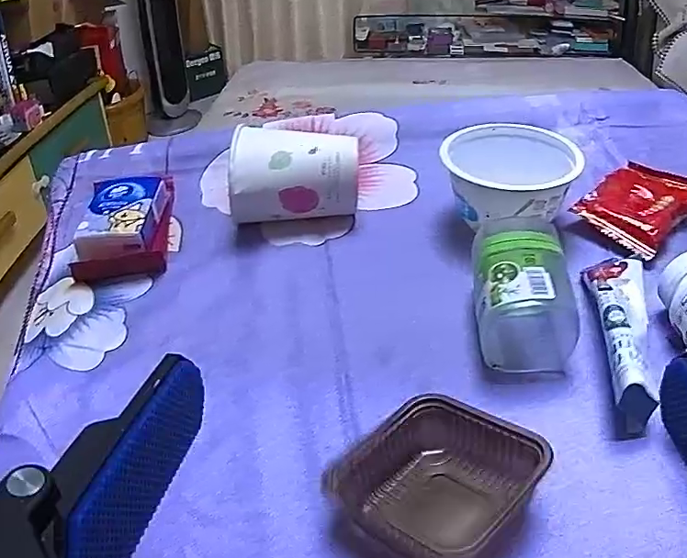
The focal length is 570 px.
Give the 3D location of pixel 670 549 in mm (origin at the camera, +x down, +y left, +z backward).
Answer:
(120, -131, -190)

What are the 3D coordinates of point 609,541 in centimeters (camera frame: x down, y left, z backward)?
(11.4, -10.6, -20.1)

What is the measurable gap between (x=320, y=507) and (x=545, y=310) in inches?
5.44

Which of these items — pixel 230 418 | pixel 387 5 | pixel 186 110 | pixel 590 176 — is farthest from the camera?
pixel 387 5

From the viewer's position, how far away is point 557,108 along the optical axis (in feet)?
1.58

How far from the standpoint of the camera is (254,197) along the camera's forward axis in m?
0.37

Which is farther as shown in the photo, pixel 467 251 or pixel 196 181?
pixel 196 181

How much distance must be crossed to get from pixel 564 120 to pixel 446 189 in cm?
15.1

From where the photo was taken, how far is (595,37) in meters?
2.27

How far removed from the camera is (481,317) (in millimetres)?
269

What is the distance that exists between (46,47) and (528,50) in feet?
6.67

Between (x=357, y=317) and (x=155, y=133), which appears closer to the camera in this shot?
(x=357, y=317)

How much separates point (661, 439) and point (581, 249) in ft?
0.52

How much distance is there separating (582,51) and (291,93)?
4.417 ft

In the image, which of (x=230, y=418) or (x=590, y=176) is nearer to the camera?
(x=230, y=418)

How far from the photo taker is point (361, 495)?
0.22 m

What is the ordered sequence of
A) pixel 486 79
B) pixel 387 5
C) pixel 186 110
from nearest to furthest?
pixel 486 79 < pixel 186 110 < pixel 387 5

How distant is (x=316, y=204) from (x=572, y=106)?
0.28 m

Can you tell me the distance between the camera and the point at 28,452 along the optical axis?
260 millimetres

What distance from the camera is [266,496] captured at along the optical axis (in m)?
0.24

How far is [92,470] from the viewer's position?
8.0 cm

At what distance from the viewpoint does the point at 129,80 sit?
2.27 meters

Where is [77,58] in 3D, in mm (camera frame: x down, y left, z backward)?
(-793, 1044, -1870)
